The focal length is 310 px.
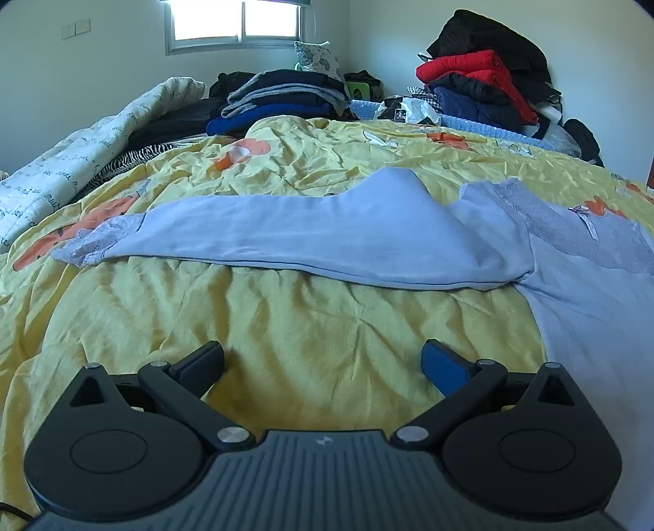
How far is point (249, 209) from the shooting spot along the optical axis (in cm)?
25.7

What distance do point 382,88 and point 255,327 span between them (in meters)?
2.74

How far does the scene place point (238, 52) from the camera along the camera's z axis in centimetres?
164.2

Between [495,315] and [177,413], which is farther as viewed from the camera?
[495,315]

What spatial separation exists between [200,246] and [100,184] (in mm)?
525

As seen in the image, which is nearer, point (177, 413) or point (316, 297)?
point (177, 413)

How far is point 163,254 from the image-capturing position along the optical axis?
20.6 cm

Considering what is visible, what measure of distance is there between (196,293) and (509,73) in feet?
5.86

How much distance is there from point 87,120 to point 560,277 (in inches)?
77.68

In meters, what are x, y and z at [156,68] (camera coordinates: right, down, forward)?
(-0.994, -1.214, 1.326)

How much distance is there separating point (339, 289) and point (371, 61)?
9.198 feet

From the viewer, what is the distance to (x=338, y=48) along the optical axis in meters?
2.20

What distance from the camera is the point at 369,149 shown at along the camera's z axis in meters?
0.39

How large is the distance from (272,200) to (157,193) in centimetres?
17.1

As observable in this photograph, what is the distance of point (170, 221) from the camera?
0.797ft

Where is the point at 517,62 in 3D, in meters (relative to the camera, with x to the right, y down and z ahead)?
(1.048, -1.129, 1.100)

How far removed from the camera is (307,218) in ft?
0.83

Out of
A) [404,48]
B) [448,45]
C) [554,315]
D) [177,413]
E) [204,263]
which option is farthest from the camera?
[404,48]

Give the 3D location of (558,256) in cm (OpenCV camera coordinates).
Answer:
(19.8, -1.3, 20.0)

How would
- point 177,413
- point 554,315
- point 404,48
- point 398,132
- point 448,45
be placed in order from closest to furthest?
point 177,413
point 554,315
point 398,132
point 448,45
point 404,48

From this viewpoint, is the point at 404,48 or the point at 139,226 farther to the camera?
the point at 404,48

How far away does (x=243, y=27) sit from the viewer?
157.7 cm

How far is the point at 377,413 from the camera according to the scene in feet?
0.39
